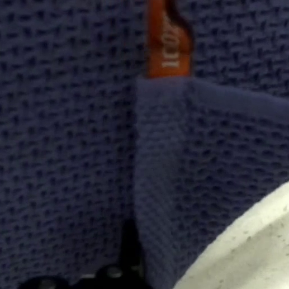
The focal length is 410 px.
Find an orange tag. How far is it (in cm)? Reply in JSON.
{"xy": [170, 51], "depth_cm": 11.6}
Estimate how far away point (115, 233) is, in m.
0.151
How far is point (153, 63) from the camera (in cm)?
11.7
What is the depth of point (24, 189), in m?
0.130
